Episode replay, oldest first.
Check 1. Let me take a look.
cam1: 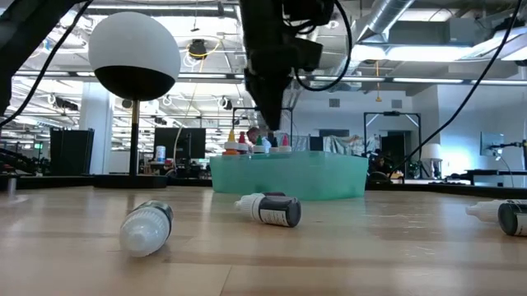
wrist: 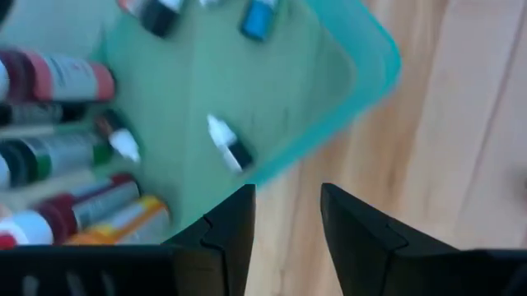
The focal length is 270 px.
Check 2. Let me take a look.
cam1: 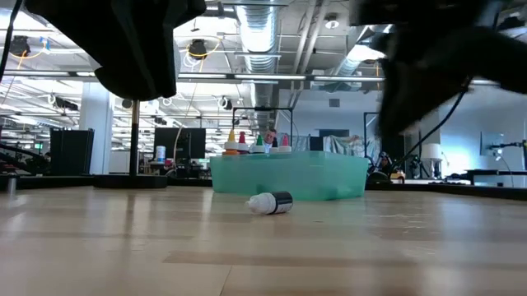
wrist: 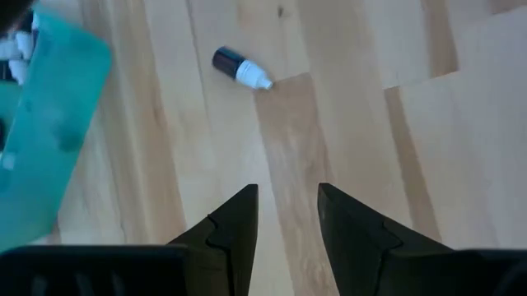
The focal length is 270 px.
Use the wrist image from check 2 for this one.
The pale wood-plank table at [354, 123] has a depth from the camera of 18.2 cm.
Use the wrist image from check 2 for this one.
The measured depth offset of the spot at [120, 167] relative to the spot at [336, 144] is 7.3 cm.
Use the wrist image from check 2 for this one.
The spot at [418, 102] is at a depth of 16.8 cm.
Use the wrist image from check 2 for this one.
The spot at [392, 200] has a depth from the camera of 17.6 cm.
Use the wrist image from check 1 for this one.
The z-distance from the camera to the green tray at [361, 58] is 18.8 cm.
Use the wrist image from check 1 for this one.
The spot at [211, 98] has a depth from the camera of 21.3 cm.
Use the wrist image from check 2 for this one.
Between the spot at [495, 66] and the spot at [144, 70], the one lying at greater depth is the spot at [144, 70].
